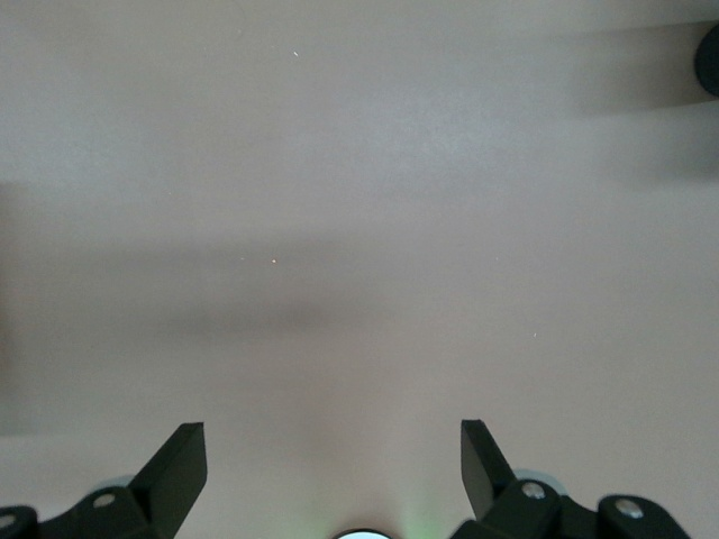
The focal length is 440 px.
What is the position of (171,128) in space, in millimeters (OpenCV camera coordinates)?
(-256, -191, 579)

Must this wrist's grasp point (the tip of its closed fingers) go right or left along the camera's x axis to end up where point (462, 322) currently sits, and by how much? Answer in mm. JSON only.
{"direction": "right", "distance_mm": 154}

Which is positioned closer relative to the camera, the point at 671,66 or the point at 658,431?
the point at 671,66

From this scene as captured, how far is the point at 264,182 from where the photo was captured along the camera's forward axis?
1.938 feet

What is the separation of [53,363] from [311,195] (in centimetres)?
47.0

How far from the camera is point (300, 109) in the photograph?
1.873ft

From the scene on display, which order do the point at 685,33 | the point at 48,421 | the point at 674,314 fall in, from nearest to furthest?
the point at 685,33 → the point at 674,314 → the point at 48,421

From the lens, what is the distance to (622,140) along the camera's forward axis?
22.37 inches

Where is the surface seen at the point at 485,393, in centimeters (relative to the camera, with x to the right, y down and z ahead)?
(18.4, 18.2, 64.5)

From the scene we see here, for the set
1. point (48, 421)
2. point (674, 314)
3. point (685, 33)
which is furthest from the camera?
point (48, 421)

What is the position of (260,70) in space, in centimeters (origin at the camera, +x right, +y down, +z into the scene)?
(-13.3, -26.2, 56.2)

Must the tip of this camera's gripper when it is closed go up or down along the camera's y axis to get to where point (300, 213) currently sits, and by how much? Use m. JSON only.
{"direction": "up", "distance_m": 0.139}

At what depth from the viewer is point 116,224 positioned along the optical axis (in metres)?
0.607

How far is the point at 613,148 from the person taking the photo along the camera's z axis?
571 millimetres

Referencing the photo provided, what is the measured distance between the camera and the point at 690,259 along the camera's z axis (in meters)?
0.597

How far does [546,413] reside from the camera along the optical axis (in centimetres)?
64.9

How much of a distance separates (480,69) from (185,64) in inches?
15.04

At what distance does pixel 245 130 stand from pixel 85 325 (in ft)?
1.223

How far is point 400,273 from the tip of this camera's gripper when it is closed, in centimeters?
45.6

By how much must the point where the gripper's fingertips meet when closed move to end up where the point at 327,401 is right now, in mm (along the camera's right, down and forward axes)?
(-42, 136, 489)

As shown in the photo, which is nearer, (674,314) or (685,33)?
(685,33)

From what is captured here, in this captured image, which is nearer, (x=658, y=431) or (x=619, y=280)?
(x=619, y=280)

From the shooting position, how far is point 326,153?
581 mm

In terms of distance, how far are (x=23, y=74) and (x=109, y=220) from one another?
0.213m

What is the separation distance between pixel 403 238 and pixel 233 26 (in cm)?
35.3

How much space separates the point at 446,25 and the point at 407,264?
0.311 meters

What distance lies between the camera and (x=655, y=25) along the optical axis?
53.9cm
